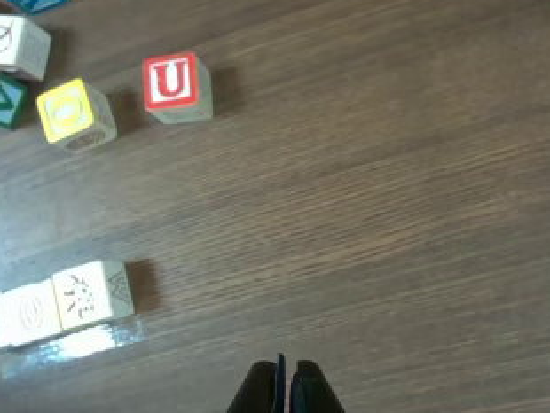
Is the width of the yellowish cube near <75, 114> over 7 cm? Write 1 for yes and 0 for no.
0
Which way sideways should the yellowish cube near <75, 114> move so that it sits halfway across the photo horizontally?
right
